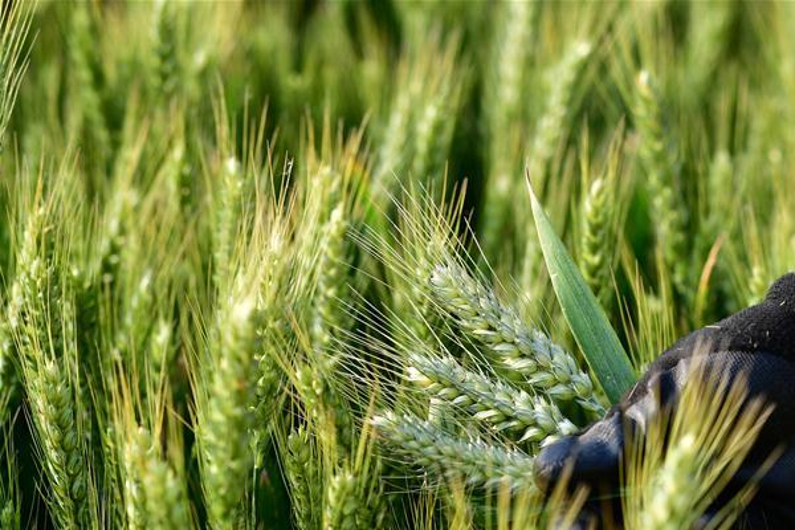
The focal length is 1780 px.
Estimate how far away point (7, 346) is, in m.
0.777
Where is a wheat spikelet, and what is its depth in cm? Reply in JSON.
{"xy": [231, 415], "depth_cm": 68.6}
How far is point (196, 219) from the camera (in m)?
0.945
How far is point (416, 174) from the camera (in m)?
0.950
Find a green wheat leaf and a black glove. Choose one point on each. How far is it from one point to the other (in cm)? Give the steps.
Green wheat leaf: pixel (583, 310), depth ≈ 79.2 cm
Black glove: pixel (794, 428), depth ≈ 76.6 cm
Gap across the image ≈ 10.4 cm
Depth gap = 79.2 - 76.6 = 2.6 cm
Distance = sqrt(gap across the image^2 + depth gap^2) = sqrt(10.4^2 + 2.6^2) = 10.7 cm
